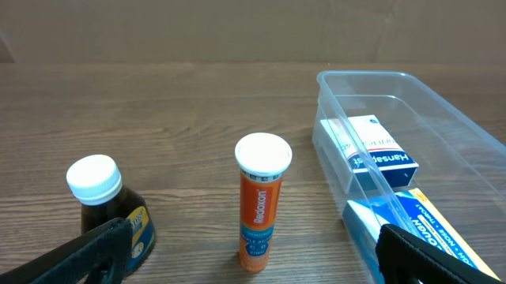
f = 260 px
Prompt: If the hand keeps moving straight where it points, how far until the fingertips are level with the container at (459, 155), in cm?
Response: Approximately 16.7 cm.

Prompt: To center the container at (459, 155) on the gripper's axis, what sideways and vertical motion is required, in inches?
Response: Right: 8.6 in; down: 2.3 in.

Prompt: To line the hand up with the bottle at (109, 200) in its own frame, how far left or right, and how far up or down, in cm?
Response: Left: 9.9 cm; down: 4.1 cm.

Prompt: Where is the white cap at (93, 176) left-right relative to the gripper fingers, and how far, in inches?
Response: Left: 4.1 in.

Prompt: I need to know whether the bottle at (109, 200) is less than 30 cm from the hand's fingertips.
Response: Yep.

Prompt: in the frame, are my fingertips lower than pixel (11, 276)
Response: Nope.

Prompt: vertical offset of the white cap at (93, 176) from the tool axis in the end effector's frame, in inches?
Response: Down: 0.8 in.

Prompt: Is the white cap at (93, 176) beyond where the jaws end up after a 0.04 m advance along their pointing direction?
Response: Yep.

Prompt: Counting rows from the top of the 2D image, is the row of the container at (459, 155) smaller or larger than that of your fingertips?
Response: Smaller.

